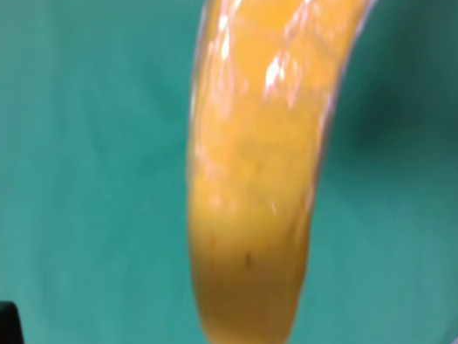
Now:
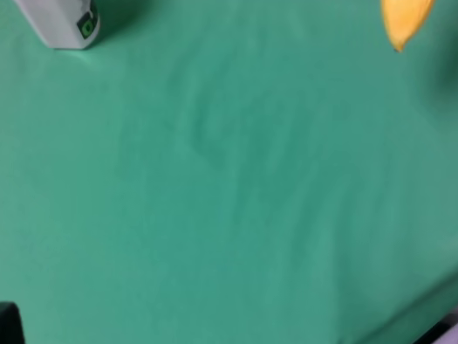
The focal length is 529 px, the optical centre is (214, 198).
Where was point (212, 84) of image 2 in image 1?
[49, 218]
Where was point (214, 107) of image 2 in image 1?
[62, 251]
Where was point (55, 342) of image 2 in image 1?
out of view
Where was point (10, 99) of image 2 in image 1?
out of view
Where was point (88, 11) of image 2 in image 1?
out of view
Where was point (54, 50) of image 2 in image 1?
out of view
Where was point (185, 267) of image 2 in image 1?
out of view
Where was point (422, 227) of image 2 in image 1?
[366, 339]
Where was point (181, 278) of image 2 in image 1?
out of view
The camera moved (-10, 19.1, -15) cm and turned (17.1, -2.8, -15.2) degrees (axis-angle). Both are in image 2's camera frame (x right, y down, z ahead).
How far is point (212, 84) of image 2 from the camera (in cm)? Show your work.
Same point in image 1: (49, 218)
Lens distortion: small
With the camera's turn undone = (49, 218) rotated by (-17.1, 2.8, 15.2) degrees = (49, 336)
Disparity in y = 336 − 84 = 252 px
Pixels from centre = 336 − 198 = 138 px
Depth = (focal length × move down − pixels from centre × move ahead) / disparity = (529 × 19.1 − 138 × (-15)) / 252 = (10103.9 − (-2070)) / 252 = 12173.9 / 252 = 48.3 cm
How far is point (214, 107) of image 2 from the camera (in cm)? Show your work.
Same point in image 1: (62, 251)
Lens distortion: small
With the camera's turn undone = (62, 251) rotated by (-17.1, 2.8, 15.2) degrees = (50, 374)
Disparity in y = 374 − 107 = 267 px
Pixels from centre = 374 − 198 = 176 px
Depth = (focal length × move down − pixels from centre × move ahead) / disparity = (529 × 19.1 − 176 × (-15)) / 267 = (10103.9 − (-2640)) / 267 = 12743.9 / 267 = 47.7 cm
